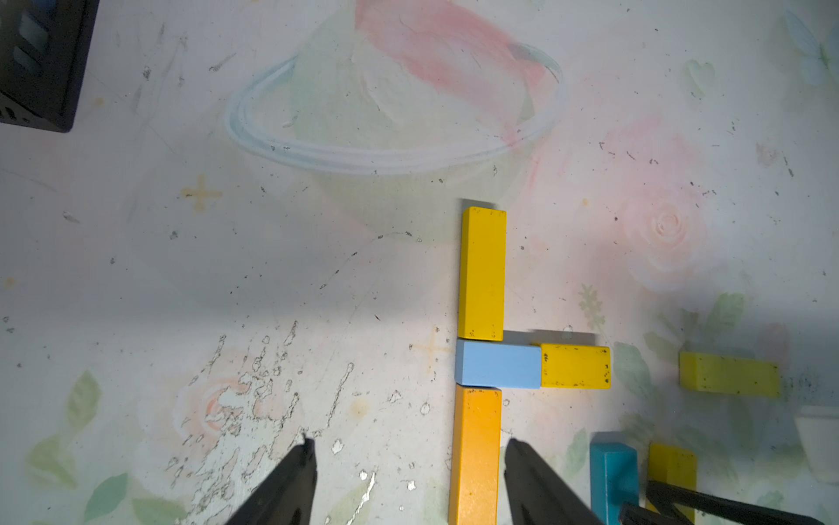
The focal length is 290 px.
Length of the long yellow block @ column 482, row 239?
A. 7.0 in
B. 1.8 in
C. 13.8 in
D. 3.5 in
D. 3.5 in
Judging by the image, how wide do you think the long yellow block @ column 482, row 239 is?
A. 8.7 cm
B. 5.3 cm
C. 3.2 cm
C. 3.2 cm
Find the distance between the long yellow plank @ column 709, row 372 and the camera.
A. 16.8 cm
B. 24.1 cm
B. 24.1 cm
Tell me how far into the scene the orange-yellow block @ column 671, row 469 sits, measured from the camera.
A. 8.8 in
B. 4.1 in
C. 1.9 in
A. 8.8 in
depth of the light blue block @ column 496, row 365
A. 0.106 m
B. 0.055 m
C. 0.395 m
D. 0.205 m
D. 0.205 m
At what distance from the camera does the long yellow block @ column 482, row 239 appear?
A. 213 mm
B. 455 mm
A. 213 mm
